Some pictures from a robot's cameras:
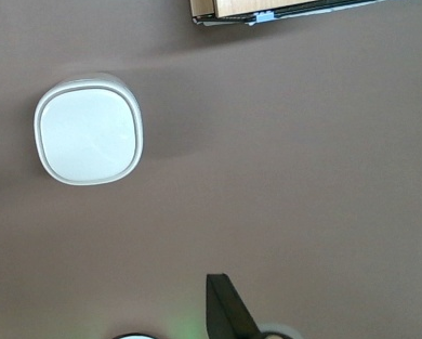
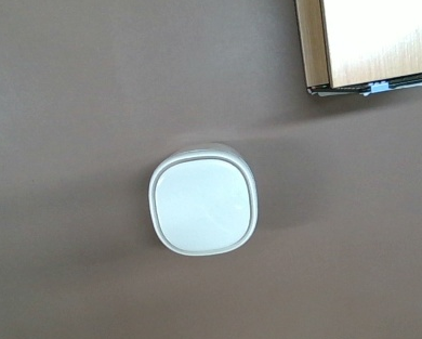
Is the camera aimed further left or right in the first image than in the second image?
Right.
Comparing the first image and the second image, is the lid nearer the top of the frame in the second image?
No.
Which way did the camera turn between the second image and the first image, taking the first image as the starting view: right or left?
Left.
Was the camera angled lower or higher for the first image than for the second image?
Lower.
